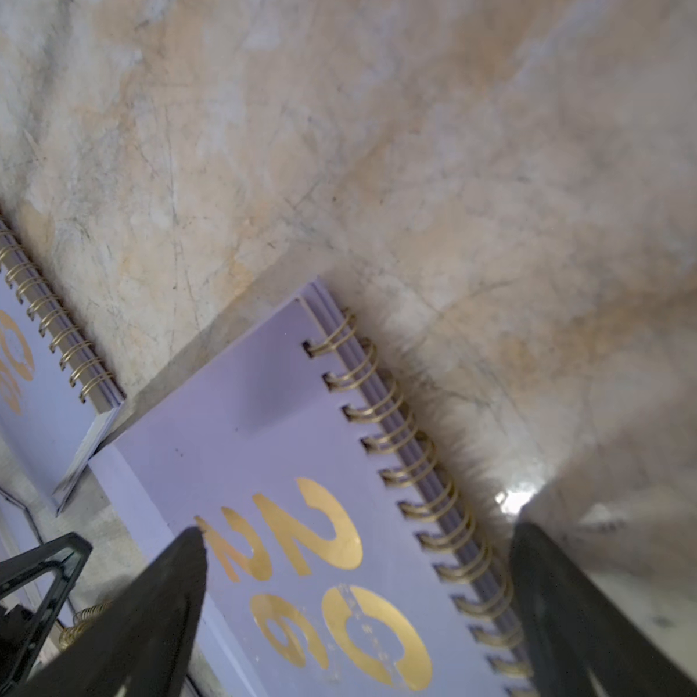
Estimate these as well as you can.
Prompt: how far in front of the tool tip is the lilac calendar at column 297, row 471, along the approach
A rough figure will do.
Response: 0.02 m.

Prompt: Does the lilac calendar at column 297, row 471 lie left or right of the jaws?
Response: Left.

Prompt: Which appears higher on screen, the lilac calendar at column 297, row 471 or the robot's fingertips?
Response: The lilac calendar at column 297, row 471.

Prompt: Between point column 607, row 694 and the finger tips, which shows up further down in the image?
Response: Point column 607, row 694.

